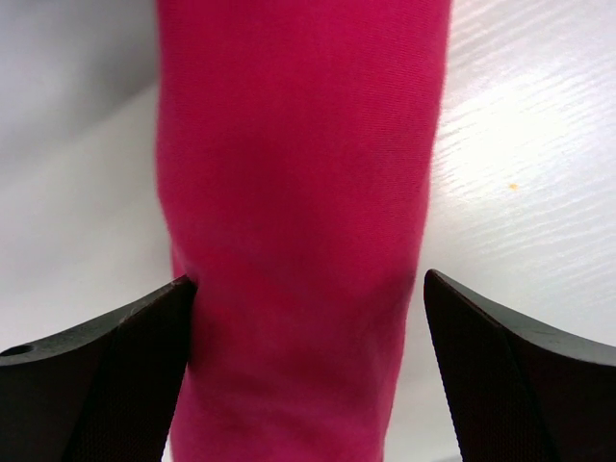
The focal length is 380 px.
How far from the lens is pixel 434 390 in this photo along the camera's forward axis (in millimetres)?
206

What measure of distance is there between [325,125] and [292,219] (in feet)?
0.103

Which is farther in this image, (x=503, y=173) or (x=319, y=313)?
(x=503, y=173)

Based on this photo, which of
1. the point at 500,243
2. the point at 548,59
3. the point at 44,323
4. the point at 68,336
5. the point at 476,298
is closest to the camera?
the point at 68,336

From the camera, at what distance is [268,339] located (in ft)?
0.416

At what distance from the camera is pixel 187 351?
0.131 metres

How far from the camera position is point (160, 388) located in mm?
109

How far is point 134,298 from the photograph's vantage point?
203 mm

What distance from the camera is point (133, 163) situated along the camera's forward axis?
17.4 cm

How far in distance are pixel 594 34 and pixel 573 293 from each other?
0.363ft

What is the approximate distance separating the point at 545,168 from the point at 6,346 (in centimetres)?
30.7

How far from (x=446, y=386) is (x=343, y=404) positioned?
3.9 centimetres

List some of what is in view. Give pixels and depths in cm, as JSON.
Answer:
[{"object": "t-shirt", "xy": [299, 192], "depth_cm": 12.1}]

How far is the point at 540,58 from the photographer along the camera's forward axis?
142 mm

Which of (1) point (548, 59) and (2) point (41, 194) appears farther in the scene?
(2) point (41, 194)

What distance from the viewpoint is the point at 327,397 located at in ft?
0.448

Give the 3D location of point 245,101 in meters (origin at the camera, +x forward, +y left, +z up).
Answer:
(0.115, 0.021, 0.040)

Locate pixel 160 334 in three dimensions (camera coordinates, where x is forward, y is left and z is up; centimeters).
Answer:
(10.9, 4.4, -3.0)
